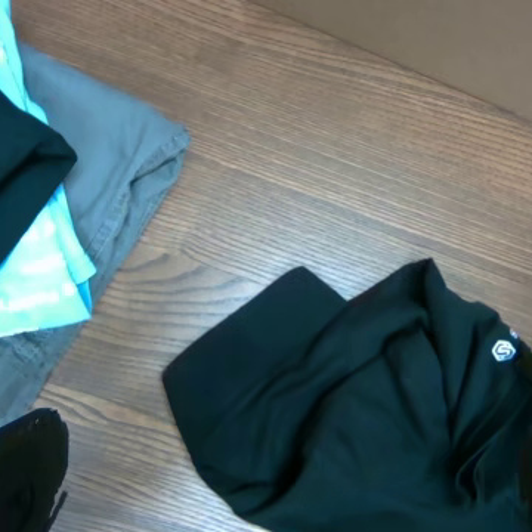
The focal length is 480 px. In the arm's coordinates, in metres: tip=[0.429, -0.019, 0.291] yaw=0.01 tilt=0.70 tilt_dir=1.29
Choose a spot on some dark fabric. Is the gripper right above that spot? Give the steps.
Dark fabric: pixel (356, 414)
Going straight down, the gripper lands at: (206, 386)
Error right in the picture ≈ 0.118 m
Error up in the picture ≈ -0.021 m
Picture right, in the arm's axes = (cos(yaw), sin(yaw)) = (cos(0.01), sin(0.01)) = (1.000, 0.010)
Picture up, in the arm's axes = (-sin(yaw), cos(yaw)) = (-0.010, 1.000)
Move = error right × picture right + error up × picture up = 0.118 × (1.000, 0.010) + (-0.021) × (-0.010, 1.000) = (0.118, -0.020) m
Target = tip + move = (0.429, -0.019) + (0.118, -0.020) = (0.547, -0.039) m
Length of the move = √(0.118² + (-0.020)²) = 0.120 m
Lined up (within 0.02 m)? 0.120 ≥ 0.02, so no
